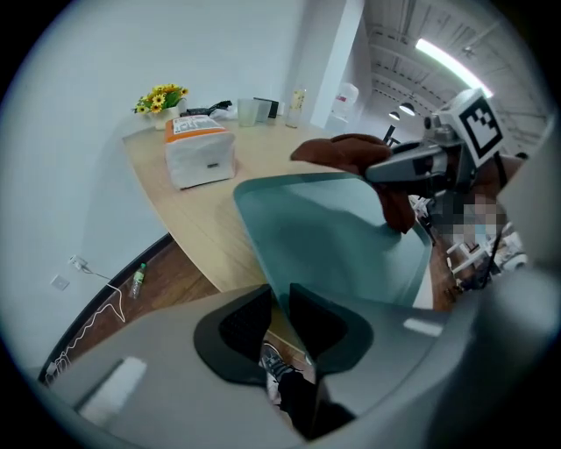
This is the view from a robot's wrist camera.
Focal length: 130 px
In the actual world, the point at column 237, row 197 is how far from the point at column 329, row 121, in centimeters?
Roughly 204.0 cm.
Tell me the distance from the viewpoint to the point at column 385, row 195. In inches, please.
Roughly 6.2 in.
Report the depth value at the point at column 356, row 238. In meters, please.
Roughly 0.152 m.
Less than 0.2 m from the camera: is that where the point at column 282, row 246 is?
Yes.
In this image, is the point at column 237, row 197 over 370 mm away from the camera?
No.
